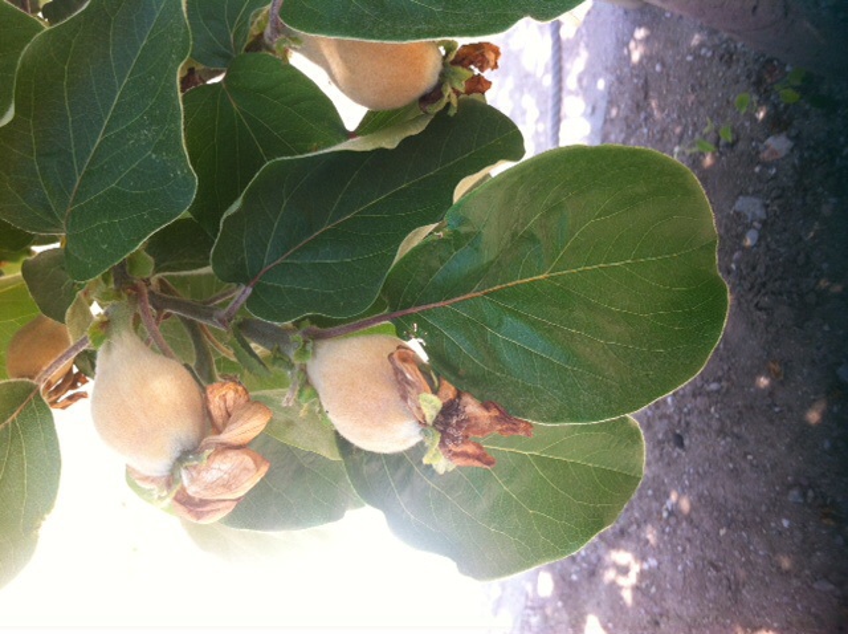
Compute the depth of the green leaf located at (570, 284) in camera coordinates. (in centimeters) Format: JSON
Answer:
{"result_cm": 31.7}
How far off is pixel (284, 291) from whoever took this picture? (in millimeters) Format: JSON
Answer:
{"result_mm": 347}
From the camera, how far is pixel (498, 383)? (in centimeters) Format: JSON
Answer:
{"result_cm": 32.8}
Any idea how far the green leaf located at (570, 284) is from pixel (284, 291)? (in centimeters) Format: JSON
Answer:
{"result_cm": 8.3}
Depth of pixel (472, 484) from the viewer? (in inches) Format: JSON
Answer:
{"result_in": 14.8}
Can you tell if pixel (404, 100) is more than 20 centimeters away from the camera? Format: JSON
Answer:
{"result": true}
